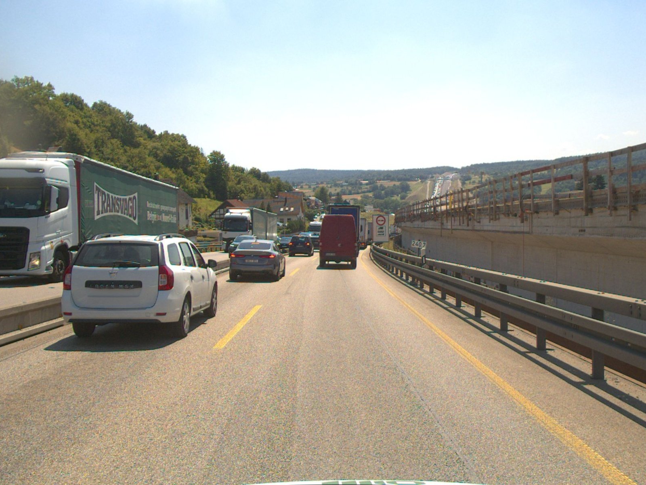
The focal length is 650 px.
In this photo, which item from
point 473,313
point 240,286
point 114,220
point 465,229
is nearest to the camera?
point 473,313

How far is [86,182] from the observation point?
23.6 metres

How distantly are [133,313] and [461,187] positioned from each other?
3010 cm

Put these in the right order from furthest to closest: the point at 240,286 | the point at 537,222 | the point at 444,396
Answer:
the point at 537,222 → the point at 240,286 → the point at 444,396

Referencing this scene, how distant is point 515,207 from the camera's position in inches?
1070

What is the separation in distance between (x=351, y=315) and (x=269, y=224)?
58.7 metres

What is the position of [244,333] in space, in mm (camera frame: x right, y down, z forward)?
(-1273, 1403, 10618)

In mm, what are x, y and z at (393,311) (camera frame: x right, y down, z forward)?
(1509, 1416, 13925)

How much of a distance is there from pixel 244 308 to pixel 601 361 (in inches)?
341

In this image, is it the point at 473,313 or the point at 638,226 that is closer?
the point at 473,313

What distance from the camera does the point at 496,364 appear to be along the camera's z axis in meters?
8.08

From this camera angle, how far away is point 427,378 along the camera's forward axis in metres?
7.26

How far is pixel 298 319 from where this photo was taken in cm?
1261

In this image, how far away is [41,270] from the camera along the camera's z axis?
20753 mm

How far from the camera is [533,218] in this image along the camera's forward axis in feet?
81.5

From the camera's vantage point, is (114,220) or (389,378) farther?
(114,220)

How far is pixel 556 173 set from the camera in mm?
22156

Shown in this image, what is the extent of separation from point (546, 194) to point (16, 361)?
1906 cm

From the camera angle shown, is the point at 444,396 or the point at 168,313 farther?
the point at 168,313

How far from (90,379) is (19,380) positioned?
28.2 inches

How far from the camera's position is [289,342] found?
9.71m

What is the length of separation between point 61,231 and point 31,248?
1079 millimetres

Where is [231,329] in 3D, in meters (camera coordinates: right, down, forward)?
(-1.55, 1.41, 11.16)
